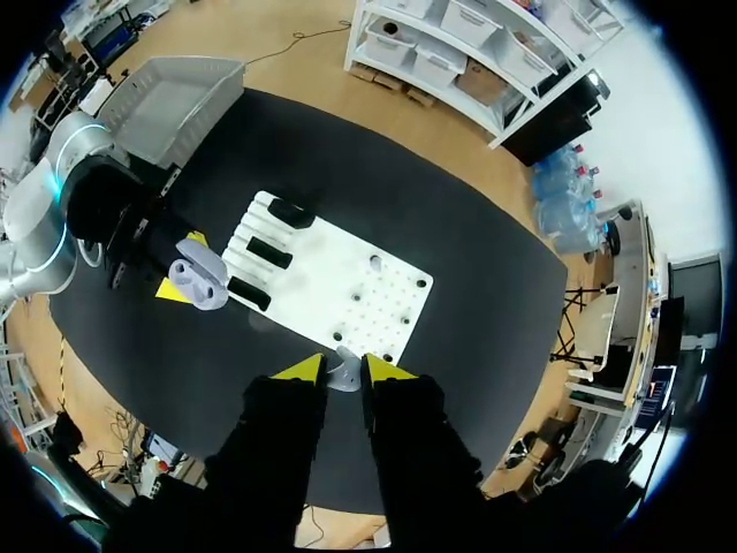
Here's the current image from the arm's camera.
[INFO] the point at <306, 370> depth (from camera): 9 centimetres.
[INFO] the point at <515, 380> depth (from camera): 38 centimetres.
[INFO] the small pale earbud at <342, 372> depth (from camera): 11 centimetres.
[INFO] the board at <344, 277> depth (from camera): 34 centimetres.
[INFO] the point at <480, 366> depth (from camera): 37 centimetres.
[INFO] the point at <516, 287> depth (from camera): 40 centimetres.
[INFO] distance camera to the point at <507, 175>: 136 centimetres.
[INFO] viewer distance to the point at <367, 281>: 34 centimetres.
